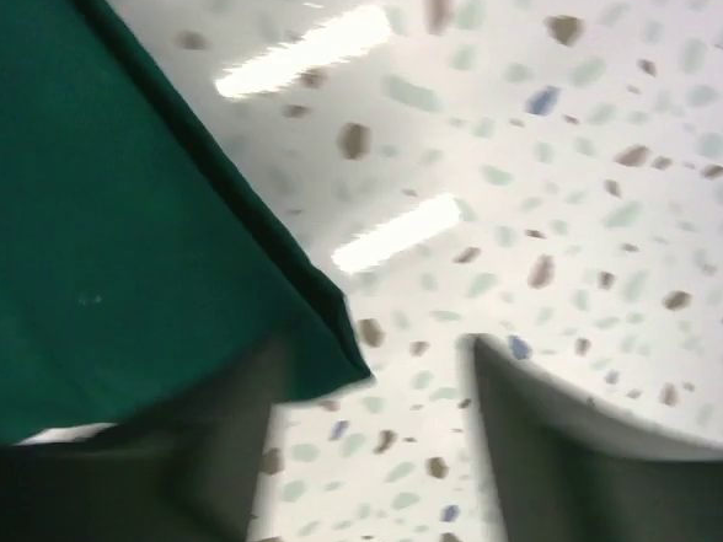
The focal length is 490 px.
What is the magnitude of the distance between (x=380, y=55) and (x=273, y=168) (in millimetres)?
79

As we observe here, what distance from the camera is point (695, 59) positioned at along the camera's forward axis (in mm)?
282

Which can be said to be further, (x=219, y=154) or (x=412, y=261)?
(x=412, y=261)

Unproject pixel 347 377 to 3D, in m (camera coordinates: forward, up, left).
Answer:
(0.299, -0.066, 0.009)

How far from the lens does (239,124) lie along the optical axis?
0.245 m

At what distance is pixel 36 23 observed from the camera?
217 mm

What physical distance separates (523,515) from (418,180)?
0.738 ft

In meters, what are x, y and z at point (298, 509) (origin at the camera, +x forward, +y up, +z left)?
(0.319, -0.160, 0.042)

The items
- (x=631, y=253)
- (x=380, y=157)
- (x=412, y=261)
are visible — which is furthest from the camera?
(x=631, y=253)

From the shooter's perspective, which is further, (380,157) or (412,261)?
(412,261)

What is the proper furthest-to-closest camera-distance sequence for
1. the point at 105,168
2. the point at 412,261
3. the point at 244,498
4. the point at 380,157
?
1. the point at 412,261
2. the point at 380,157
3. the point at 105,168
4. the point at 244,498

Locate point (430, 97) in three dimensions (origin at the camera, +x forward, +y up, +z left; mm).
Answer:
(260, 93, -37)

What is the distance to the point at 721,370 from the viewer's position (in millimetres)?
361

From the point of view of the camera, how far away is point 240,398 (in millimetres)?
93

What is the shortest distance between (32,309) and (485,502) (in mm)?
246

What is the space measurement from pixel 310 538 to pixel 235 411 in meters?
0.292

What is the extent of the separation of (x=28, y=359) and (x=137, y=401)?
56 mm

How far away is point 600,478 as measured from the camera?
0.147 feet

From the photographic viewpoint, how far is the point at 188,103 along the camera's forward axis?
0.781 feet

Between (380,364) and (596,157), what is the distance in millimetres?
183

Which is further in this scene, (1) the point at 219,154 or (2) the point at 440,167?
(2) the point at 440,167

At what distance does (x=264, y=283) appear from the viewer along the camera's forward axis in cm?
26.4

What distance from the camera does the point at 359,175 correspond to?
265 millimetres
